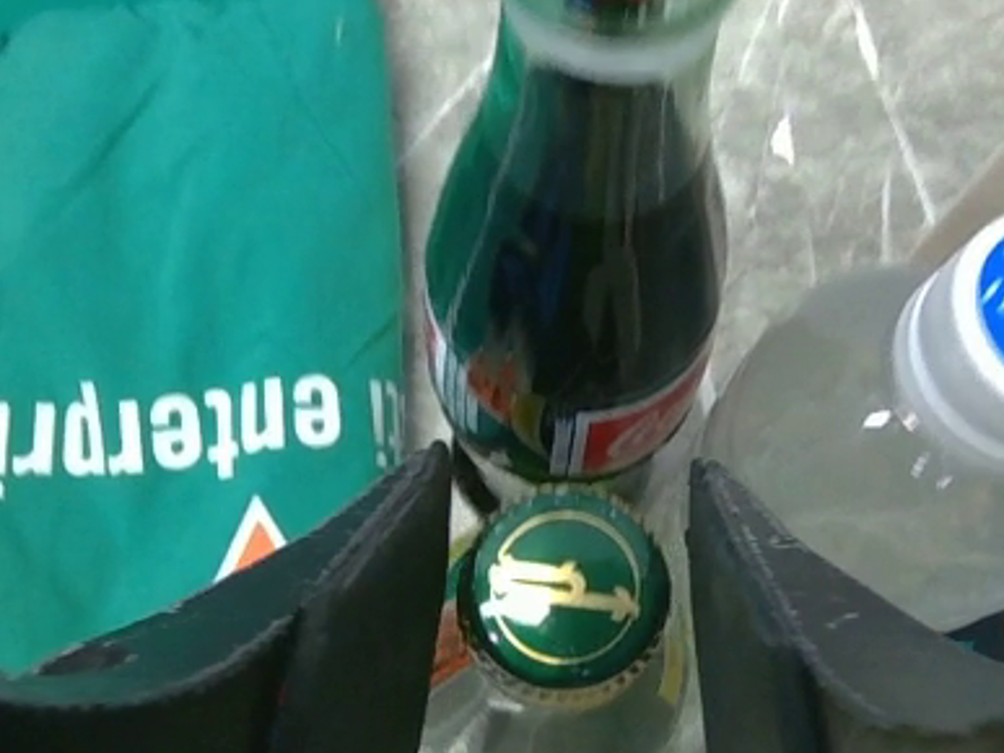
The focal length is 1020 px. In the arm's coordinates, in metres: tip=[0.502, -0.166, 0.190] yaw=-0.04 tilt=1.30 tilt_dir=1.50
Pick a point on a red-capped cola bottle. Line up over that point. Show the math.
Red-capped cola bottle: at (585, 247)
Going straight down, the gripper lands at: (534, 618)
Gap right in the picture: about 0.000 m
Gap up in the picture: about 0.028 m
Picture right, in the arm's axes = (cos(yaw), sin(yaw)) = (cos(-0.04), sin(-0.04)) = (0.999, -0.040)
Picture up, in the arm's axes = (-sin(yaw), cos(yaw)) = (0.040, 0.999)
Move = gap right * picture right + gap up * picture up = 0.000 * (0.999, -0.040) + 0.028 * (0.040, 0.999) = (0.001, 0.028) m
Goal = tip + move = (0.502, -0.166) + (0.001, 0.028) = (0.503, -0.138) m
Distance to move = sqrt(0.001^2 + 0.028^2) = 0.028 m
Lined up before the move (within 0.02 m)? 0.028 >= 0.02, so no
